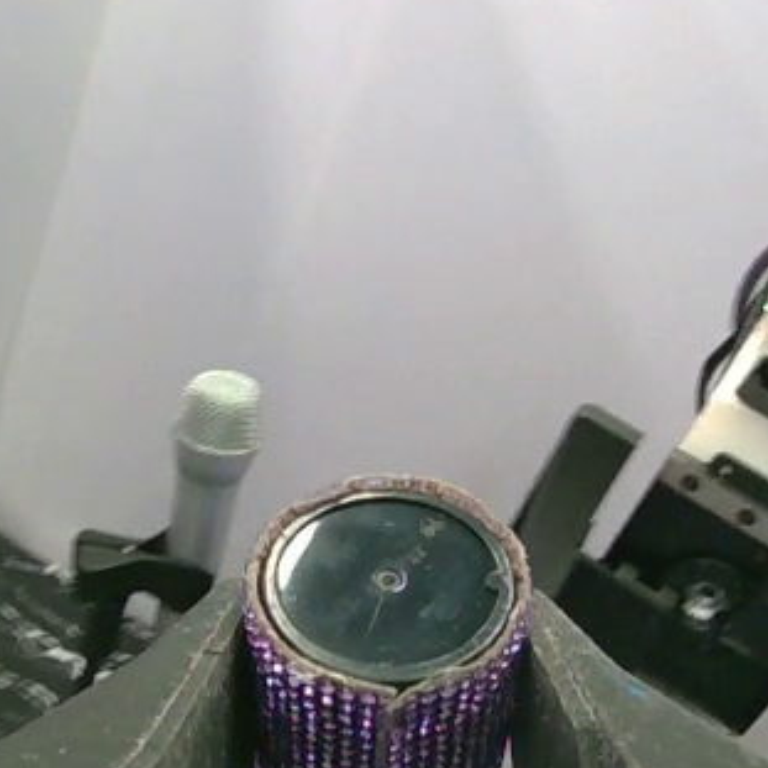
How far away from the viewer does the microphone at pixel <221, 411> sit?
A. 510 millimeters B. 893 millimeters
A. 510 millimeters

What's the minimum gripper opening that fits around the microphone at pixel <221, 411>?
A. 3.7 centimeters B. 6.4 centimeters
A. 3.7 centimeters

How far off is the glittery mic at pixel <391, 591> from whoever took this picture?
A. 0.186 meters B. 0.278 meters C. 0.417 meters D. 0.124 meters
D. 0.124 meters

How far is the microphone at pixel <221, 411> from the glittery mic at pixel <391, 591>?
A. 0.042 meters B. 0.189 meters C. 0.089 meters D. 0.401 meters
D. 0.401 meters

